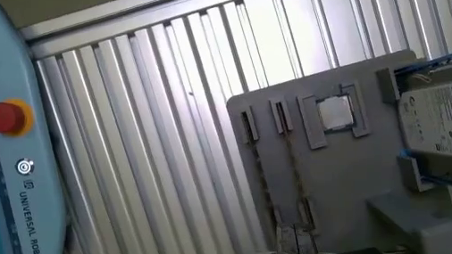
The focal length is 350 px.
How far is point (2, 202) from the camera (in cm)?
34.9
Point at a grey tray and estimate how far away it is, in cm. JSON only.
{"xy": [339, 181], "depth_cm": 37.5}
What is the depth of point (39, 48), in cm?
36.7
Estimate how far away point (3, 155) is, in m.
0.344
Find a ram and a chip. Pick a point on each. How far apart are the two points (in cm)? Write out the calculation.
Ram: at (295, 166), depth: about 37.1 cm
Chip: at (336, 111), depth: about 36.3 cm
Difference across the image: about 7.0 cm
Depth difference = 37.1 - 36.3 = 0.8 cm
Straight-line distance = sqrt(difference across the image^2 + depth difference^2) = sqrt(7.0^2 + 0.8^2) = 7.0 cm
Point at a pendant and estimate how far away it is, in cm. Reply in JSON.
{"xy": [7, 191], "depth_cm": 34.6}
